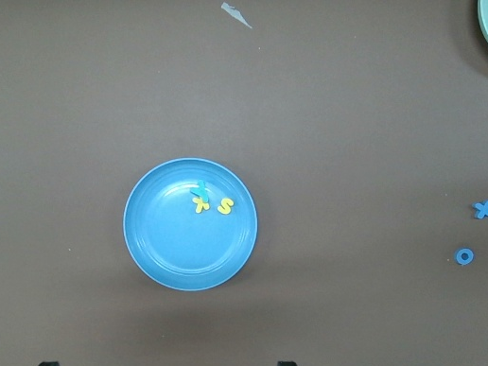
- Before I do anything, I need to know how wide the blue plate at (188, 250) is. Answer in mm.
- 197 millimetres
